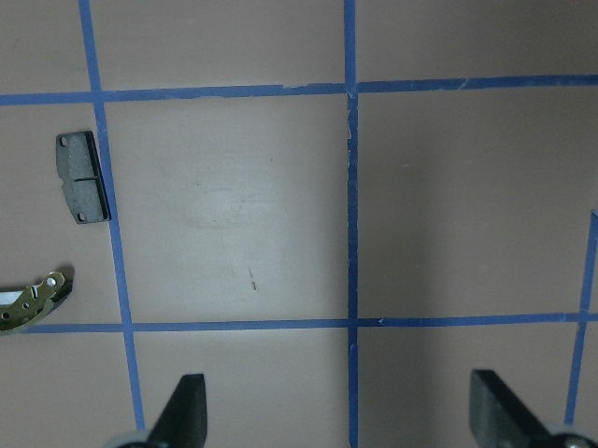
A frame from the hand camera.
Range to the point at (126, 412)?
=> 49.2 centimetres.
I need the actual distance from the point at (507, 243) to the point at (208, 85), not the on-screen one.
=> 33.2 centimetres.
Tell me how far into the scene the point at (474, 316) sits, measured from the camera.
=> 45.6 centimetres.
